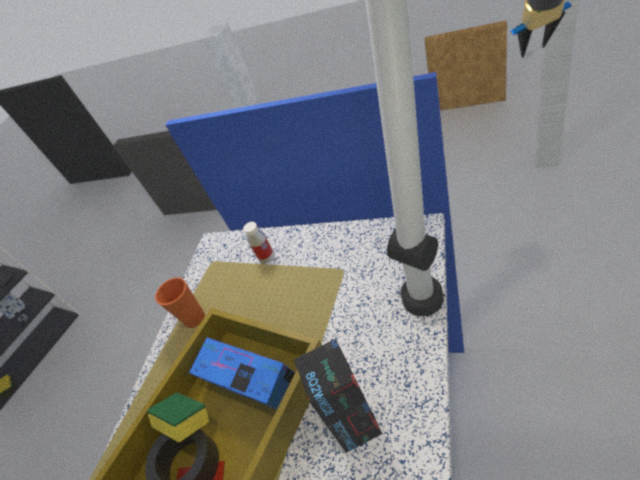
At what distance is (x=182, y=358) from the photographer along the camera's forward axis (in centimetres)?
84.9

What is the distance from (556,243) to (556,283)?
0.216 meters

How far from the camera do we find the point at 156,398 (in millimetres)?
806

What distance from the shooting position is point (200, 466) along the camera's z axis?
0.715m

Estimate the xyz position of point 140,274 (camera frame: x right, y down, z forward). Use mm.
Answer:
(-1043, 200, 2563)

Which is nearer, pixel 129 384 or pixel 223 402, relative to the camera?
pixel 223 402

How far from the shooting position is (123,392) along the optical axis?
2.026 m

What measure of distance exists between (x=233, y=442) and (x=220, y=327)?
23.7 cm

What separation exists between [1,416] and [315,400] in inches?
89.58

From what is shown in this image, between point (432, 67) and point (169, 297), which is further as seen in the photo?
point (432, 67)

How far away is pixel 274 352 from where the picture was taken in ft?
2.902

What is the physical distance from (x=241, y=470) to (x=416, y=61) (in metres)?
3.253

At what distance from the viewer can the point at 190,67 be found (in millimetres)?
4618

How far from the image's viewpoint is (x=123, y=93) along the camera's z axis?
465.5 cm

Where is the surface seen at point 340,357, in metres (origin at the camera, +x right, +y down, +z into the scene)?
(0.029, 0.164, 0.614)

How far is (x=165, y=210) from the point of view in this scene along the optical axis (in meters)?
2.859

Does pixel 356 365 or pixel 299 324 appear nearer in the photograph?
pixel 356 365
